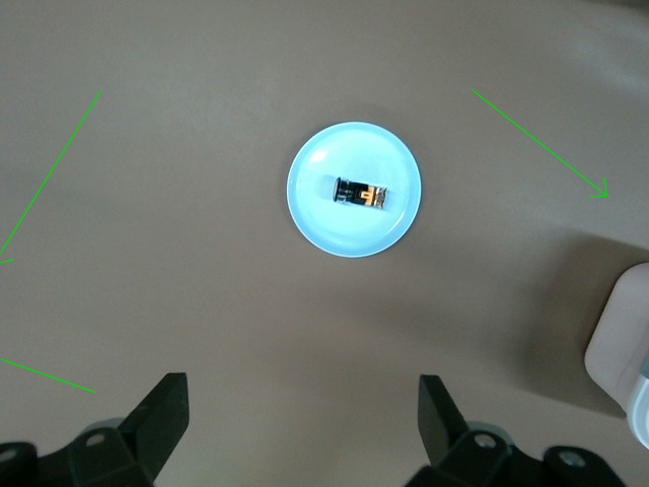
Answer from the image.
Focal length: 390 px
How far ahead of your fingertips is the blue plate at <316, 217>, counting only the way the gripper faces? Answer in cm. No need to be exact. 41
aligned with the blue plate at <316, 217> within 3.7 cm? No
